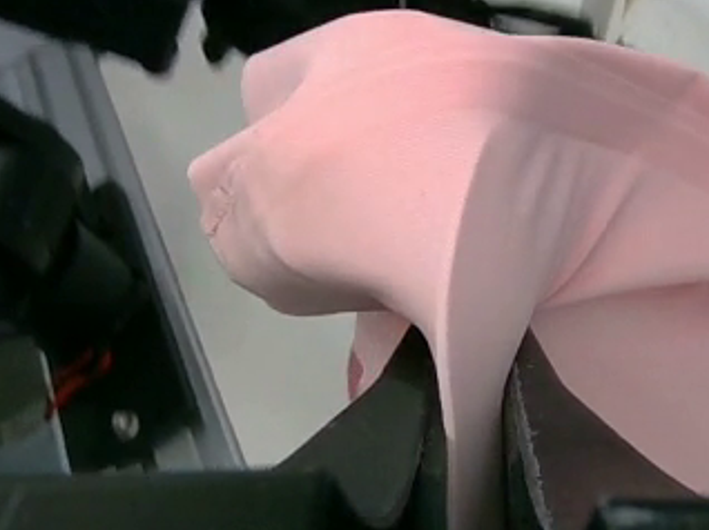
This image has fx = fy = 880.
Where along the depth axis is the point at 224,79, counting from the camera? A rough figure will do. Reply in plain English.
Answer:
The camera is 0.62 metres from the point at 224,79.
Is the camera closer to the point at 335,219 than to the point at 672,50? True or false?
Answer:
true
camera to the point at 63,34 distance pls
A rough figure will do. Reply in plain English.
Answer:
0.28 metres from the camera.
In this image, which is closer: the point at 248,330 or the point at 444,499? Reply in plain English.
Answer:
That's the point at 444,499.
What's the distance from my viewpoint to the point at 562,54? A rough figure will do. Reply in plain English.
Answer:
Depth: 0.15 metres.
